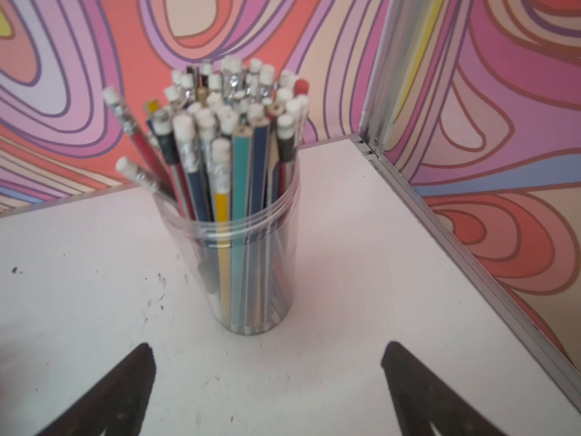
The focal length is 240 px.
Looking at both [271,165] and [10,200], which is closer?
[271,165]

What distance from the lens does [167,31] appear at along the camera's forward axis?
273 mm

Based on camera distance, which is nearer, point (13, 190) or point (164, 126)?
point (164, 126)

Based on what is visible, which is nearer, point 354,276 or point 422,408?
point 422,408

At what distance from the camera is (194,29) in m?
0.280

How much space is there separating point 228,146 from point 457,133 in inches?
12.27

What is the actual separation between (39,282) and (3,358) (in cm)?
7.3

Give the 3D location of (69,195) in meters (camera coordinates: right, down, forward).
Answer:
(-0.356, -0.033, 0.359)

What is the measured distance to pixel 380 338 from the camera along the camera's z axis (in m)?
0.227

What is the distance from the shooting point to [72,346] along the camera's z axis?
0.207 meters

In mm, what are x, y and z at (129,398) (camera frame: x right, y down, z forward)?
(-52, 53, 73)

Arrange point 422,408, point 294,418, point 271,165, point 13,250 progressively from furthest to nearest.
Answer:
point 13,250, point 294,418, point 271,165, point 422,408

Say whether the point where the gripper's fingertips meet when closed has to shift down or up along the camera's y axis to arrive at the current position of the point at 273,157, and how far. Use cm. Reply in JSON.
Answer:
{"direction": "up", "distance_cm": 7.5}

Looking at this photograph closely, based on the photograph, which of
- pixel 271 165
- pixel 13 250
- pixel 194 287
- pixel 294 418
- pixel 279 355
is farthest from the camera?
pixel 13 250

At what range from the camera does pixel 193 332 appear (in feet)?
0.722

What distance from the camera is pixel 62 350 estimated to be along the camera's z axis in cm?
20.5

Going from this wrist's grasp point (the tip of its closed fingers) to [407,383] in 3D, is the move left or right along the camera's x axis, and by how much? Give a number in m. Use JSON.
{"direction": "right", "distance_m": 0.047}

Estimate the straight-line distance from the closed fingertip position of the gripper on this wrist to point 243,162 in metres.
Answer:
0.072

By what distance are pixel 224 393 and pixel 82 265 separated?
0.704 ft

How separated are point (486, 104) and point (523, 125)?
41 millimetres

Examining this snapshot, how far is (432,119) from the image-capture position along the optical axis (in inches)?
13.19

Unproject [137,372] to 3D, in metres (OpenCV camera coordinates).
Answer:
(-0.052, 0.049, 0.077)

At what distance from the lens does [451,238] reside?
33.1 centimetres

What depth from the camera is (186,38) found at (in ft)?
0.932

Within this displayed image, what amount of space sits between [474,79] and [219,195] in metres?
0.305

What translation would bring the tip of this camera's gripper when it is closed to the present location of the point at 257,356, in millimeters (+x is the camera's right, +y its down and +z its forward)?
(-21, 62, 115)

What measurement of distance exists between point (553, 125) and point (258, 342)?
29.8cm
